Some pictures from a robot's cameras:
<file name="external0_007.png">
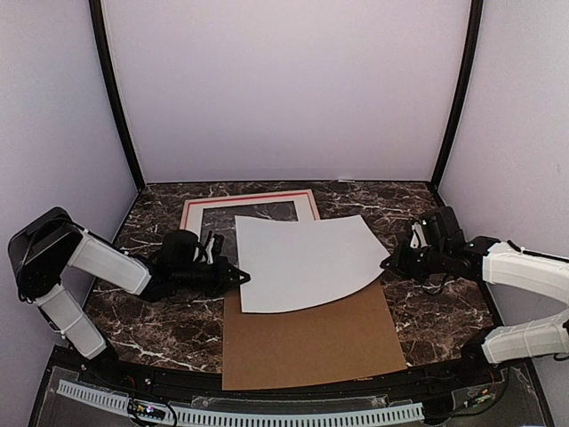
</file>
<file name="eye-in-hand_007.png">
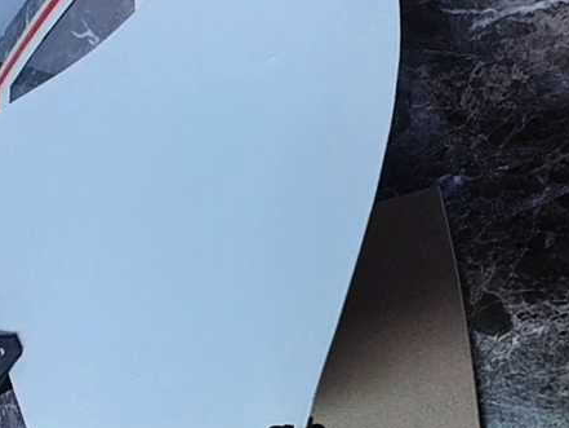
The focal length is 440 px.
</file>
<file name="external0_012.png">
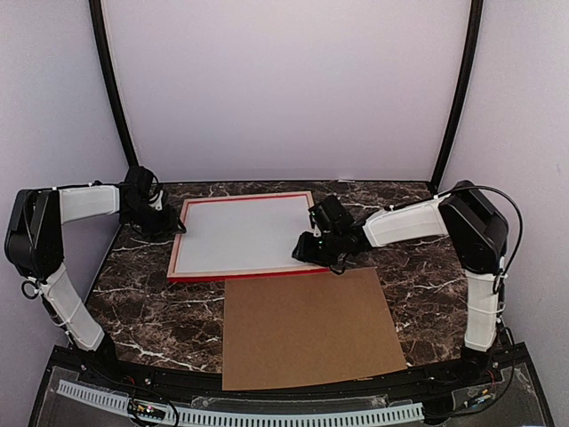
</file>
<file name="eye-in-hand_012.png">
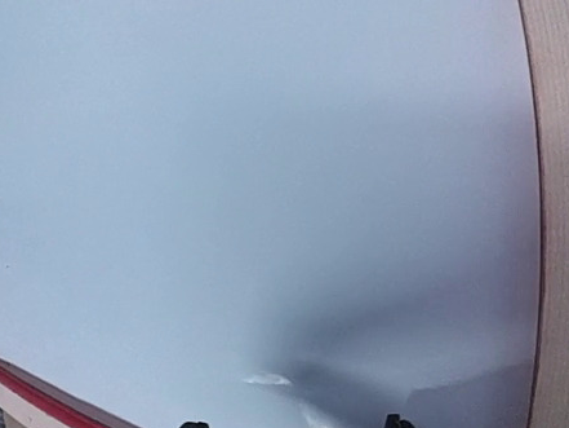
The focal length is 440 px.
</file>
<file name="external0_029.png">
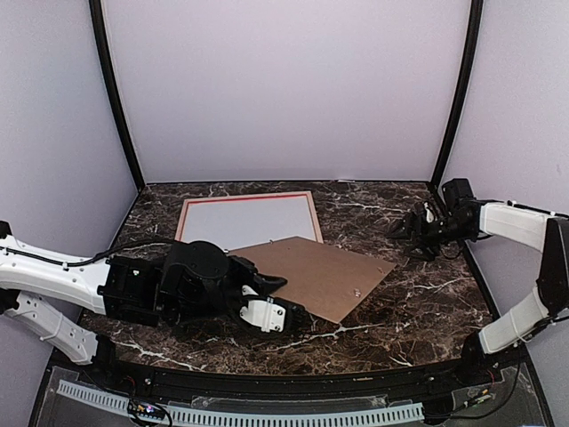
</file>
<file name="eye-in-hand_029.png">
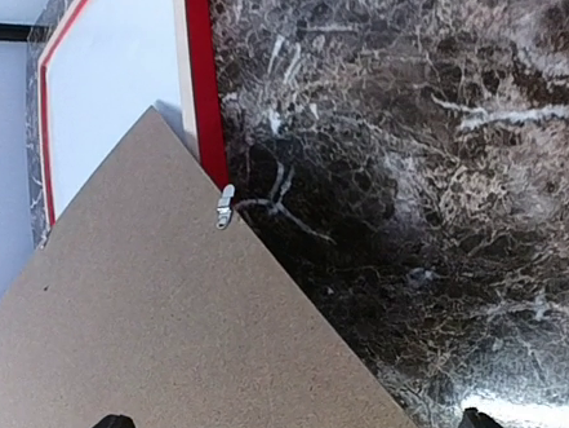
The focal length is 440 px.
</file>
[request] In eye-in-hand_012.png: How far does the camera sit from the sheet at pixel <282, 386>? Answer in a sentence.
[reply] From the lens, the sheet at pixel <282, 386> is about 11.4 cm away.
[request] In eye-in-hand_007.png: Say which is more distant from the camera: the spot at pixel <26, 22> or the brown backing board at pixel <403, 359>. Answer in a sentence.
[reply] When the spot at pixel <26, 22> and the brown backing board at pixel <403, 359> are compared by camera distance, the farther is the spot at pixel <26, 22>.
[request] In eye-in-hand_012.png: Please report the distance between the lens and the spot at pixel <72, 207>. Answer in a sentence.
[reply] The spot at pixel <72, 207> lies at roughly 16.7 cm from the camera.
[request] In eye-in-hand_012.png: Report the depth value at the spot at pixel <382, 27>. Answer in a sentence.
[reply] Along the camera's viewing axis, the spot at pixel <382, 27> is 10.4 cm out.
